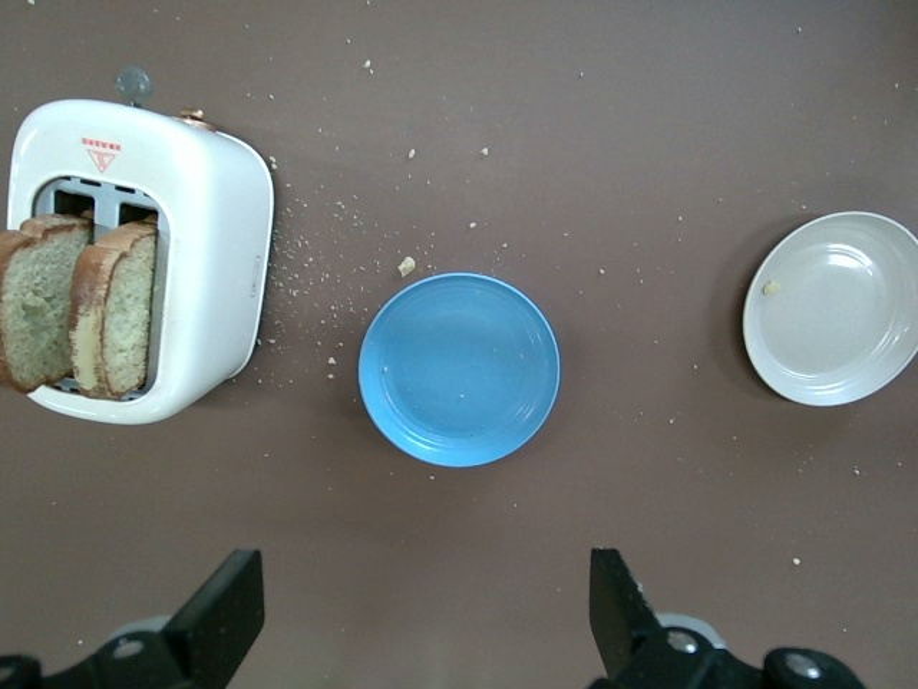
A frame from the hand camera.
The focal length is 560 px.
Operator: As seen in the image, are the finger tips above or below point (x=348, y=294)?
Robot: Below.
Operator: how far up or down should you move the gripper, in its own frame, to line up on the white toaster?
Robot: 5.3 inches up.
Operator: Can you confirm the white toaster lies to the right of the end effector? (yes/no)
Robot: No.
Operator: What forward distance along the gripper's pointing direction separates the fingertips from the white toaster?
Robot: 8.9 inches.
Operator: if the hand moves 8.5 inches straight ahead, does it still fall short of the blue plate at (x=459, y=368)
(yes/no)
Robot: Yes.
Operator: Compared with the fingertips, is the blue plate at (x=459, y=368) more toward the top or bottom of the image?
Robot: Top.
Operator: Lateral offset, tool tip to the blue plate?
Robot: 0.2 inches right.
